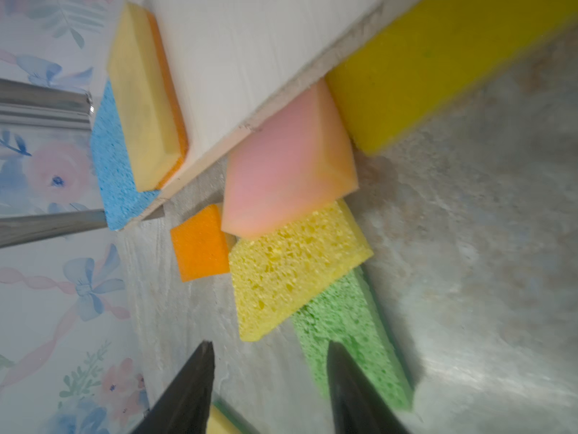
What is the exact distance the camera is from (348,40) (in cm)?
10.0

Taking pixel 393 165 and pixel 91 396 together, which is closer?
pixel 393 165

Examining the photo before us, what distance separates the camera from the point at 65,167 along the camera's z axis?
56.5 cm

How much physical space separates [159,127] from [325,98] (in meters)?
0.112

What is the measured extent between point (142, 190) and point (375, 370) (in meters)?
0.220

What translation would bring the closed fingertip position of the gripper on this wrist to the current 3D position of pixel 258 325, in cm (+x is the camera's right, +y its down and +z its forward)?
(-1.5, 2.4, 8.2)

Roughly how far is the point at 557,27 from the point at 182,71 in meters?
0.193

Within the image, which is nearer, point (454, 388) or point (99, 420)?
point (454, 388)

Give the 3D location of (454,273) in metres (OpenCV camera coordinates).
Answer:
(0.091, 0.029, 0.142)

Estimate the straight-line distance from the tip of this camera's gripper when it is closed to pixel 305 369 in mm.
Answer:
154

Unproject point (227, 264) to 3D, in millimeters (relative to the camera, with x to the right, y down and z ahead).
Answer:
(-66, 47, 248)

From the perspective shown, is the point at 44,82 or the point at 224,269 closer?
the point at 224,269

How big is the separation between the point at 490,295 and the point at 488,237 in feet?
0.093

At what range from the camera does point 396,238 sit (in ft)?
0.523

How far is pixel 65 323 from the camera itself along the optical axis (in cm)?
51.7

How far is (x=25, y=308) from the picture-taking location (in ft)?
1.550

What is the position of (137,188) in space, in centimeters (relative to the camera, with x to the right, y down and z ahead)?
(-13.2, -2.3, 20.1)

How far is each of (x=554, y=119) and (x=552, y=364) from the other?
104 mm

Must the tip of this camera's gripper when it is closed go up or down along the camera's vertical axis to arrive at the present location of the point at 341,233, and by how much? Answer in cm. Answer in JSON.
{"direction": "up", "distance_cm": 4.2}

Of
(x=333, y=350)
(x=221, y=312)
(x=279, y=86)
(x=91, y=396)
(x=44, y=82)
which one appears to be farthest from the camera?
(x=91, y=396)

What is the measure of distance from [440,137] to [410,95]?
1.13 inches

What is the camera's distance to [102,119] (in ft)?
0.837

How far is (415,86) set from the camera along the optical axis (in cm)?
12.7

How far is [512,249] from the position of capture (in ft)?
0.416

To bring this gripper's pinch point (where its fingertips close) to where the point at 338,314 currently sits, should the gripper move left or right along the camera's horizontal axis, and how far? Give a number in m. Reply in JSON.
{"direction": "right", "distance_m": 0.043}

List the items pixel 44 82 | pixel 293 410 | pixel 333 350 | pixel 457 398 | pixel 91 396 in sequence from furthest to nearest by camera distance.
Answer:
pixel 91 396 → pixel 44 82 → pixel 293 410 → pixel 457 398 → pixel 333 350

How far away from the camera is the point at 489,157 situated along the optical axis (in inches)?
5.01
